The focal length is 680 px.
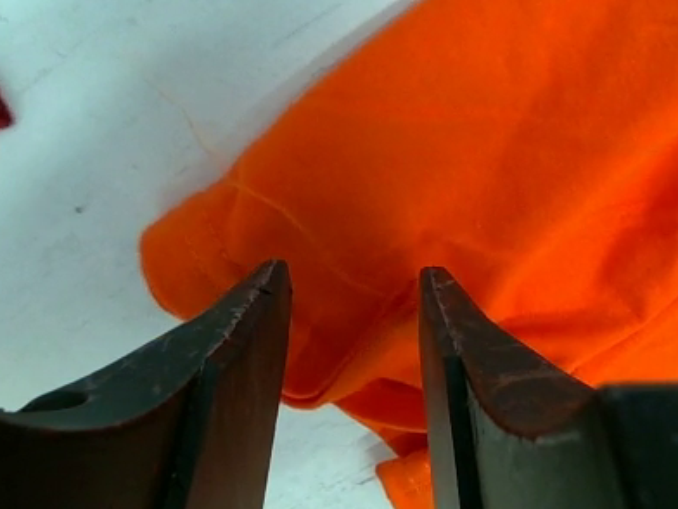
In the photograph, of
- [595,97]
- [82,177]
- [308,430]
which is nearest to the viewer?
[595,97]

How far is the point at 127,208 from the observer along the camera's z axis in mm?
170

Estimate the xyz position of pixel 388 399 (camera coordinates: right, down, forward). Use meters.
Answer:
(0.014, 0.039, 0.186)

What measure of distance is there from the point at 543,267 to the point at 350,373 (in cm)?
5.6

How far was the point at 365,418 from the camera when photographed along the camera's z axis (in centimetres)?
18.8

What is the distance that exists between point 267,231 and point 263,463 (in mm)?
56

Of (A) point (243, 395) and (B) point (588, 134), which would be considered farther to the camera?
(B) point (588, 134)

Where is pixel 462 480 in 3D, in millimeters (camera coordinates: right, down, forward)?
(14, 25, 77)

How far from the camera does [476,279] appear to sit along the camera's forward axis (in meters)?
0.169

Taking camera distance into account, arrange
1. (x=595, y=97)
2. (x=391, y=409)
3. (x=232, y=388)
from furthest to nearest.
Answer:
(x=391, y=409)
(x=595, y=97)
(x=232, y=388)

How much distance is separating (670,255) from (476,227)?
0.151 feet

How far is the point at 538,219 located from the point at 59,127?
0.114m

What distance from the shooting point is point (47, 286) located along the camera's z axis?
0.182 m

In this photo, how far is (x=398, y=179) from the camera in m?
0.158

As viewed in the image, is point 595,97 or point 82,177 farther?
point 82,177

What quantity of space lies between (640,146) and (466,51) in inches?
1.76

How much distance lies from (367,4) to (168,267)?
7.7cm

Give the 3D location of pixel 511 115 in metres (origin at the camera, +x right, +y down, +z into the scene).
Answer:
(0.039, -0.032, 0.151)

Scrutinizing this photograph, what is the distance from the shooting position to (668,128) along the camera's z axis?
14.4 cm

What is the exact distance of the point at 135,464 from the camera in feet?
0.214

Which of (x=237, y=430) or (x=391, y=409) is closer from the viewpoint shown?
(x=237, y=430)

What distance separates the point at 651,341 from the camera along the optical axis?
0.177 metres

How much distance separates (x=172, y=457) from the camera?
0.076 meters
